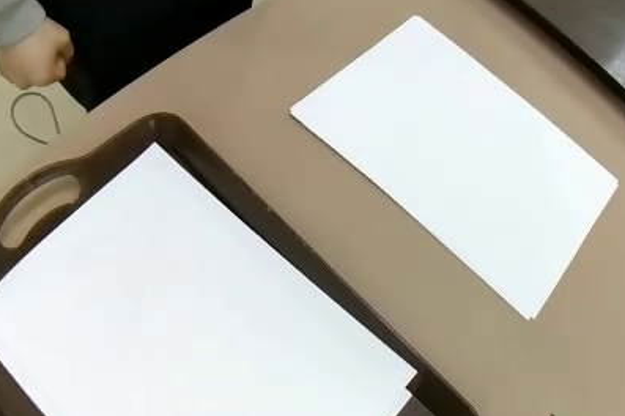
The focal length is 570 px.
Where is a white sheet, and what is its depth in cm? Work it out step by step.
Pixel: (416, 114)
Edges: (355, 60), (575, 252)
Size in the image = √((575 - 355)² + (252 - 60)²) = 292 px
Actual size ≈ 29.6 cm
Distance from the camera = focal length × actual size / size in the image = 570 × 29.6 / 292 = 57.8 cm
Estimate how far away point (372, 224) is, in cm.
49.9
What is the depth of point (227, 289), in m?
0.442
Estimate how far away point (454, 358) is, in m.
0.472
